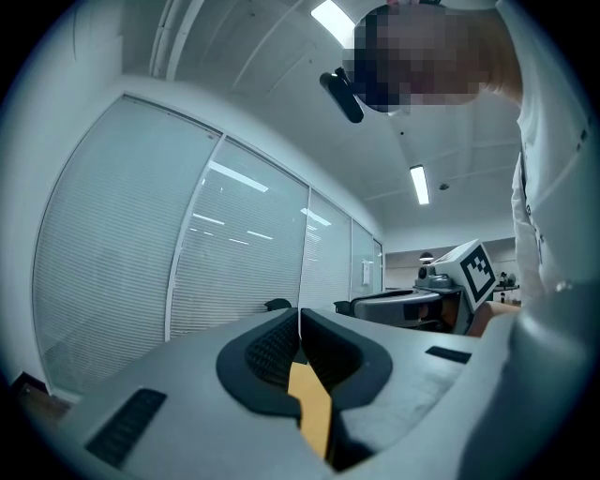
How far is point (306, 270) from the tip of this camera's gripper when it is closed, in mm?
1407

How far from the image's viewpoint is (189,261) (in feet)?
2.622

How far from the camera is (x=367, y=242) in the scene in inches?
111.45

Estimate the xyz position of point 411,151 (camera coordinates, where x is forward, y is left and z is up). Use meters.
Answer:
(2.071, -2.176, 1.755)

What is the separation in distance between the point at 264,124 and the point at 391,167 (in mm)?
2515

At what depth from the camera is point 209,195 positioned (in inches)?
36.15

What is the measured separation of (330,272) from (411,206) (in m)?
3.376

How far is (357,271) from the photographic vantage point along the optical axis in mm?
2355

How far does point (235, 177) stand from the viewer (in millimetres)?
1067

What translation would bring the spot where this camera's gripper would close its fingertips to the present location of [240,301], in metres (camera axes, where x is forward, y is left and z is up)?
(0.887, 0.466, -0.415)

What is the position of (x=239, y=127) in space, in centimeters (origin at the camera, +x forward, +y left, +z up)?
(110.9, 59.3, 112.3)

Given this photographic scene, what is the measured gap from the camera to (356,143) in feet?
6.970

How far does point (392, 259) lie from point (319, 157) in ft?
12.832

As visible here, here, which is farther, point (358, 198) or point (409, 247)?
point (409, 247)

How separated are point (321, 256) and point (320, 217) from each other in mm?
488

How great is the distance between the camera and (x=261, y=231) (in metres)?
1.188

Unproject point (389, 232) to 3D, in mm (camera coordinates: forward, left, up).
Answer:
(3717, -2609, 258)

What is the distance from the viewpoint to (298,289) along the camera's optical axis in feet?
4.571

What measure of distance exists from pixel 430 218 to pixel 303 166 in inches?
154.84

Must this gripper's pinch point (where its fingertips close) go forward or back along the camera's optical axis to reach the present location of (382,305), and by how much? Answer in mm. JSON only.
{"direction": "forward", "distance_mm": 26}

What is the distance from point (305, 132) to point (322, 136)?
16.39 inches

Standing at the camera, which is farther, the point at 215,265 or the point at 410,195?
the point at 410,195

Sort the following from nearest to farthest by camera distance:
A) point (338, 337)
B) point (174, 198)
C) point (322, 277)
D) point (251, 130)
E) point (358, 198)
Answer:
point (338, 337), point (174, 198), point (251, 130), point (322, 277), point (358, 198)

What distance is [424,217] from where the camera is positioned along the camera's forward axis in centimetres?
324.6

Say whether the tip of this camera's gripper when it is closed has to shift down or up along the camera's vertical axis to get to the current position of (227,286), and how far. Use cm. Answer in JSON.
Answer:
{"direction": "down", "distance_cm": 28.2}

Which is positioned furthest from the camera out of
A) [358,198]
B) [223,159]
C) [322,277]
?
[358,198]

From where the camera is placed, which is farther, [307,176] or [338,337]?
[307,176]
